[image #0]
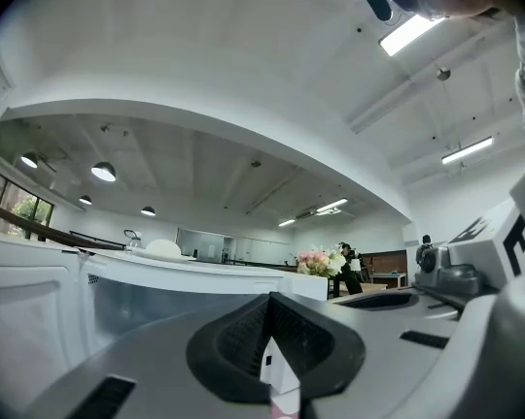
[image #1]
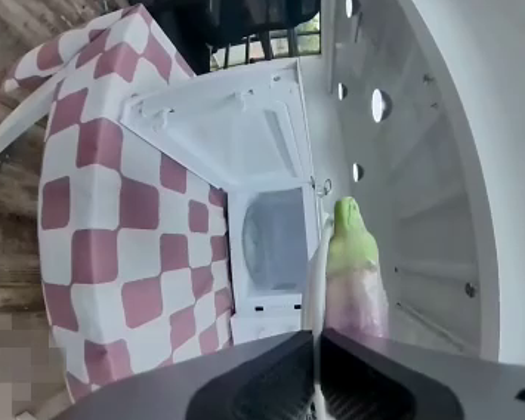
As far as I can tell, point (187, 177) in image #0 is 4.2 meters from the camera.
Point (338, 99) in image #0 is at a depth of 2.0 meters.
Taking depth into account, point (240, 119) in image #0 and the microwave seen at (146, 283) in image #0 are 1.5 meters apart.
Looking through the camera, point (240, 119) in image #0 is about 1.3 meters away.
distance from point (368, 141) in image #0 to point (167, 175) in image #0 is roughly 5.4 meters
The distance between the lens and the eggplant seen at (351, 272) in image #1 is 0.1 meters.
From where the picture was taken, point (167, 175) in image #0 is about 4.0 meters away.
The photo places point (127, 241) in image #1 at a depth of 0.3 meters.
